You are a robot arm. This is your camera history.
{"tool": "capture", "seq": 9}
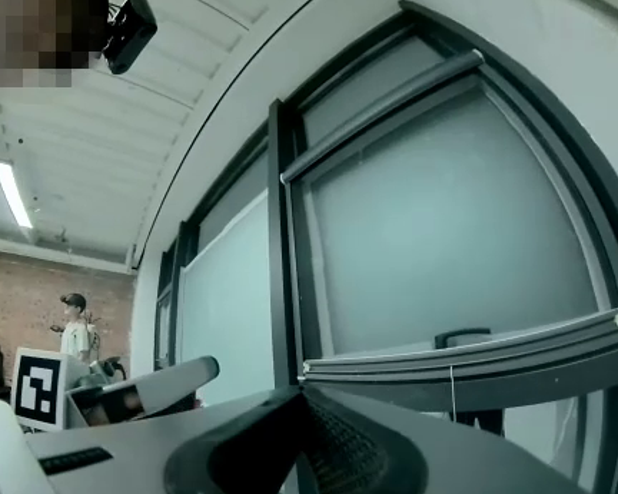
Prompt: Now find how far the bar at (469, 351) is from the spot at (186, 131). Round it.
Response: 214 cm

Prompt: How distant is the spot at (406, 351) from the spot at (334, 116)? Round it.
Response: I get 118 cm.

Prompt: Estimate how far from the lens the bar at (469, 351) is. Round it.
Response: The camera is 36 cm from the bar at (469, 351).

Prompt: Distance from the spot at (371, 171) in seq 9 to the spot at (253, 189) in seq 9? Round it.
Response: I'd say 95 cm.

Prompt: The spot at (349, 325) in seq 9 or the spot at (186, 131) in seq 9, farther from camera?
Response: The spot at (186, 131) in seq 9 is the more distant one.

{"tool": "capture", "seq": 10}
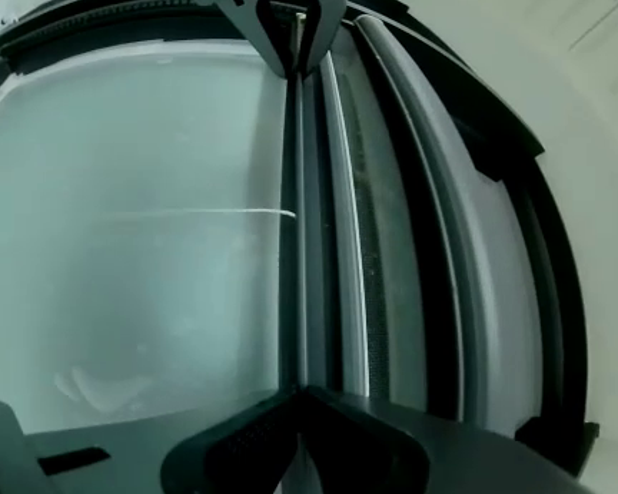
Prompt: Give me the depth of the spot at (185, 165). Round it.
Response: It's 17 cm away.

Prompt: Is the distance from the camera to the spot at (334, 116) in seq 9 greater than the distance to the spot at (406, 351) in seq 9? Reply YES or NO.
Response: YES.

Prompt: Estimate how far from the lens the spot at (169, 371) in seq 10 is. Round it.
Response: I'd say 12 cm.

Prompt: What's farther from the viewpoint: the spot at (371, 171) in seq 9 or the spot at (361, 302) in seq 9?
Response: Farther: the spot at (371, 171) in seq 9

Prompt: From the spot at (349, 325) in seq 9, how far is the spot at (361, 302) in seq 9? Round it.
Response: Around 8 cm.

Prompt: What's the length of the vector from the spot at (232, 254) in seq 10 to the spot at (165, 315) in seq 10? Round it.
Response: 7 cm

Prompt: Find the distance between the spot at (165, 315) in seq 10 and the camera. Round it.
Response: About 13 cm from the camera.

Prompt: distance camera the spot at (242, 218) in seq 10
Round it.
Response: Depth: 17 cm.

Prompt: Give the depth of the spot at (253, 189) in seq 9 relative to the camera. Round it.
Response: 148 cm, roughly.

